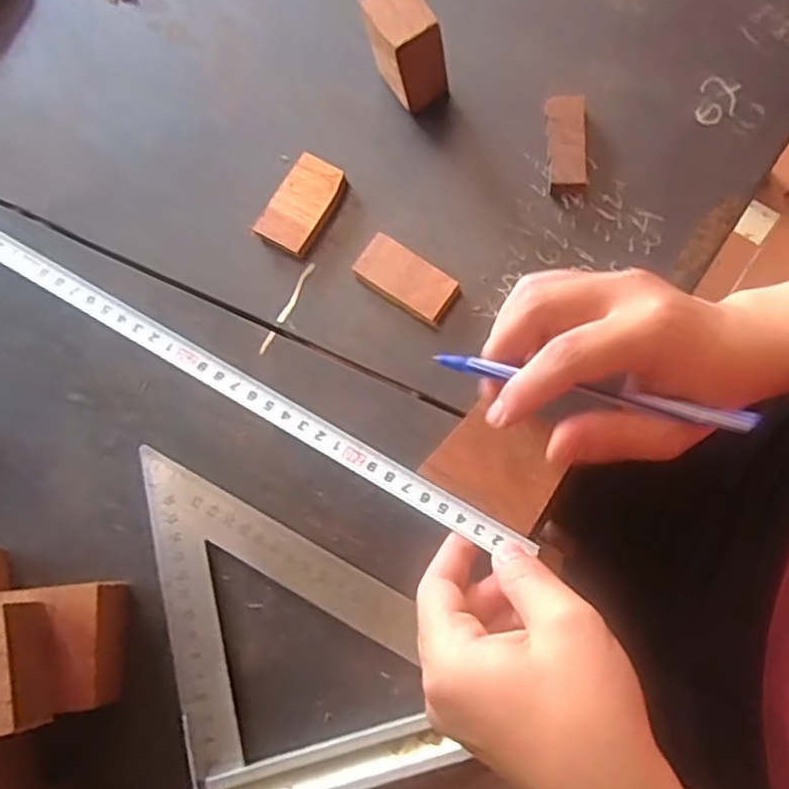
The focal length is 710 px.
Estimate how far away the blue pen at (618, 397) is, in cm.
30.5
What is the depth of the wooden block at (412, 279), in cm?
38.9
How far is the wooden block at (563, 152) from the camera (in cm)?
39.8
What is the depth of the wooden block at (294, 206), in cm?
39.9
